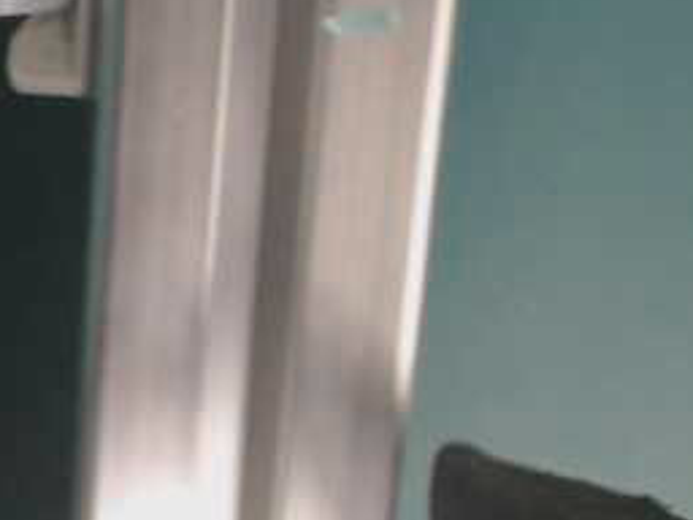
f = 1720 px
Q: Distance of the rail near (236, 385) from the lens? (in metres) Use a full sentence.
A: The estimated depth of the rail near (236, 385) from the camera is 0.149 metres.
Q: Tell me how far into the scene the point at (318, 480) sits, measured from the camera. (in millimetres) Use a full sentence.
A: The z-distance from the camera to the point at (318, 480) is 147 millimetres.
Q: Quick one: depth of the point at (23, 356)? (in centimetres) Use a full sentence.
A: The point at (23, 356) lies at roughly 19.9 centimetres from the camera.
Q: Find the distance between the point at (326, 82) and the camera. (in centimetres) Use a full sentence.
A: In this image, the depth of the point at (326, 82) is roughly 14.0 centimetres.
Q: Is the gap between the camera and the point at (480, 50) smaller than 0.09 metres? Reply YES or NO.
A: NO.
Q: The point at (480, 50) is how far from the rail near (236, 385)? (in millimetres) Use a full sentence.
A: The real-world distance between the rail near (236, 385) and the point at (480, 50) is approximately 67 millimetres.
